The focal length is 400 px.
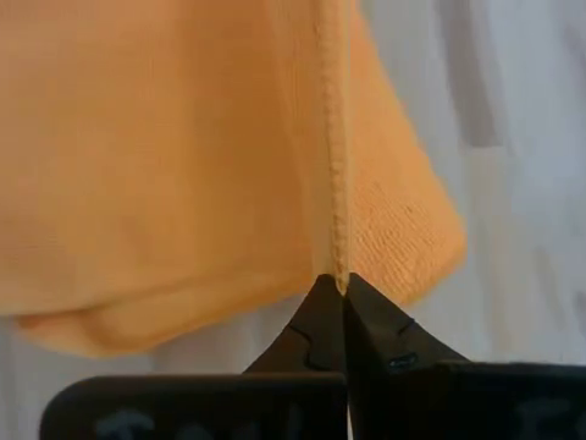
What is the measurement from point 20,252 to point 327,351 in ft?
0.43

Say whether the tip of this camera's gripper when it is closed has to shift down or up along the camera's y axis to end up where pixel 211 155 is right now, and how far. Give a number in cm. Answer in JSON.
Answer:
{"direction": "up", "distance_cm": 4.6}

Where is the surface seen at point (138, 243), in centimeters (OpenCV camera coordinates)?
(-6.1, 0.9, 15.5)

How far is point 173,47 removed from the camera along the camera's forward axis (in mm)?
167

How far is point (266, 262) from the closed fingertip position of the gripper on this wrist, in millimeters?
64

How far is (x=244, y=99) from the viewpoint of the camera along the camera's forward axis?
6.77 inches

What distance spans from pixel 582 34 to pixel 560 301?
0.17m

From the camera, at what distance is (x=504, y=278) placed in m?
0.22

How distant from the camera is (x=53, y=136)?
0.490 feet

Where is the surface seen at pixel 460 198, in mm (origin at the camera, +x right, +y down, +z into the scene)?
(90, -11, 212)

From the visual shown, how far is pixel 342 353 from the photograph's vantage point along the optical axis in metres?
0.07

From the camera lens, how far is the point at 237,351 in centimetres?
16.9

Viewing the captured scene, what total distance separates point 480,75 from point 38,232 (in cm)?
23.1

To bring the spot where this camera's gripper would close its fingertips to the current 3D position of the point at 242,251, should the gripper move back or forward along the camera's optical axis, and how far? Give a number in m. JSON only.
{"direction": "forward", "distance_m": 0.060}

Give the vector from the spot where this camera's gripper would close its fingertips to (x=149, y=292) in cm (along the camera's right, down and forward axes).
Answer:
(-6.7, 1.0, 4.6)

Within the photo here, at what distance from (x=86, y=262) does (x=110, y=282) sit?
0.46 inches

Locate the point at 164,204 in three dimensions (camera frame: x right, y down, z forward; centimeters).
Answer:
(-5.2, -0.6, 16.1)

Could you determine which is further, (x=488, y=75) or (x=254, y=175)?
(x=488, y=75)

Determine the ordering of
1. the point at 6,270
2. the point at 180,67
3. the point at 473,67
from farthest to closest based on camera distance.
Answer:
1. the point at 473,67
2. the point at 180,67
3. the point at 6,270

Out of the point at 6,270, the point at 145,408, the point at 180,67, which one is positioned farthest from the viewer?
the point at 180,67

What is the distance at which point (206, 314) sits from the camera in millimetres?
162

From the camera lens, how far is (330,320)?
0.251ft

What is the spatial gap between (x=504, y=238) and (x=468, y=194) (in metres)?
0.04

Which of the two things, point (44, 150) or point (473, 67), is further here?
point (473, 67)

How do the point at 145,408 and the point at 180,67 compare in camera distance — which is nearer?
the point at 145,408

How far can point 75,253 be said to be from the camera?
0.15m

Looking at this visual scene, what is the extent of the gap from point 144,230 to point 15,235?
1.75 inches
